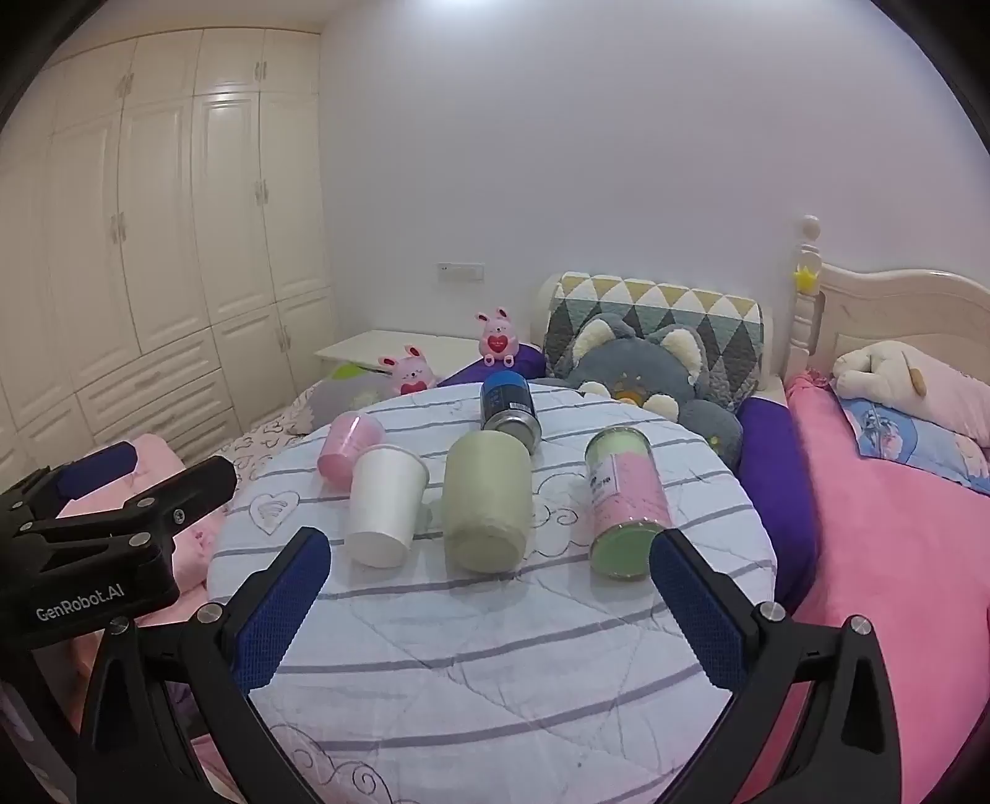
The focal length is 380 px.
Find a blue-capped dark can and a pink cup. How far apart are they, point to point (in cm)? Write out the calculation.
Blue-capped dark can: pixel (507, 400), depth ~ 41.6 cm
Pink cup: pixel (352, 433), depth ~ 38.2 cm
Difference across the image ~ 16.6 cm
Depth difference = 41.6 - 38.2 = 3.4 cm
Total distance = sqrt(difference across the image**2 + depth difference**2) = sqrt(16.6**2 + 3.4**2) = 16.9 cm
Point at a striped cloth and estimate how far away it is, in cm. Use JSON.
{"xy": [424, 682], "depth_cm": 19.9}
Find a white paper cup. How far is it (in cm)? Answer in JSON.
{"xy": [390, 475], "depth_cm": 30.5}
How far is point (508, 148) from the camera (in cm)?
111.9
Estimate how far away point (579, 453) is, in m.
0.420
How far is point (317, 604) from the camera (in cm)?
25.2
